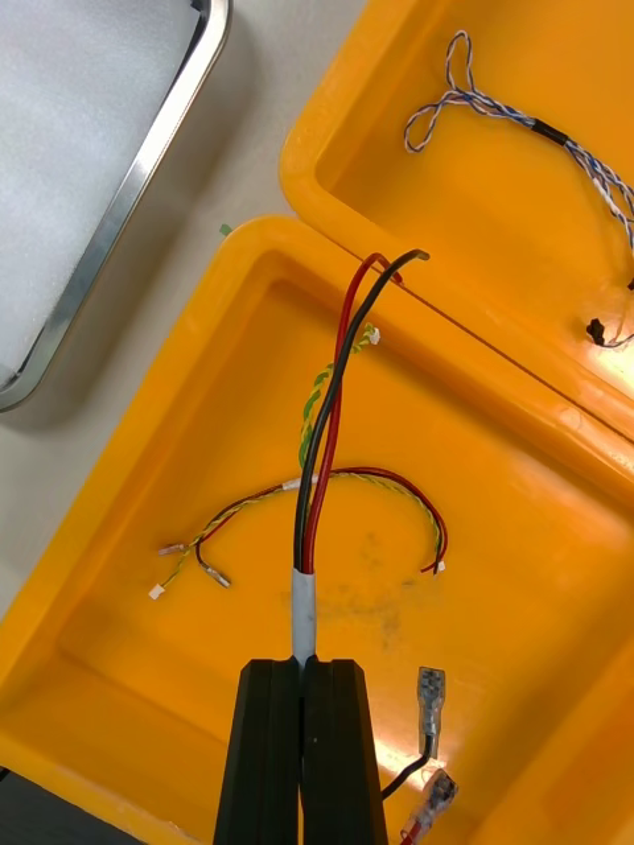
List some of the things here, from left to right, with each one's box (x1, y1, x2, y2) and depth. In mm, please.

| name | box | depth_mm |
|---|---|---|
| orange plastic tray | [0, 219, 634, 845] | 317 |
| metal tray | [0, 0, 232, 412] | 237 |
| orange plastic tray | [281, 0, 634, 440] | 280 |
| blue white twisted cable | [404, 30, 634, 254] | 266 |

